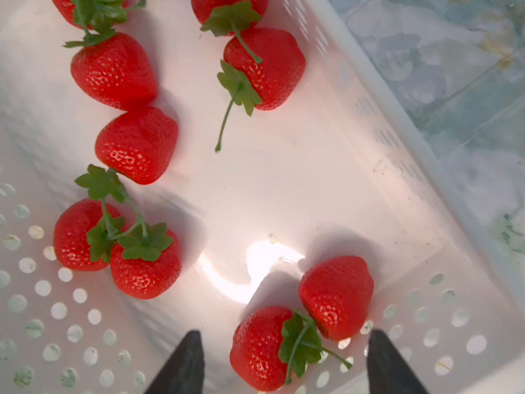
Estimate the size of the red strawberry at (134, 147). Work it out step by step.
Actual size: about 4.1 cm
Edge pixels: (120, 172), (157, 108)
Size in the image = sqrt((157 - 120)^2 + (172 - 108)^2) = 74 px
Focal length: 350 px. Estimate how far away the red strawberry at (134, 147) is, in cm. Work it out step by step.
Distance = focal length * actual size / size in the image = 350 * 4.1 / 74 = 19.4 cm
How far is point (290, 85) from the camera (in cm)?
18.9
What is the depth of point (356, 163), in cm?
20.2
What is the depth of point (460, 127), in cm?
19.3
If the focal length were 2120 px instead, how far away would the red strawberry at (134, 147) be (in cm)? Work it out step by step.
Distance = focal length * actual size / size in the image = 2120 * 4.1 / 74 = 117.5 cm
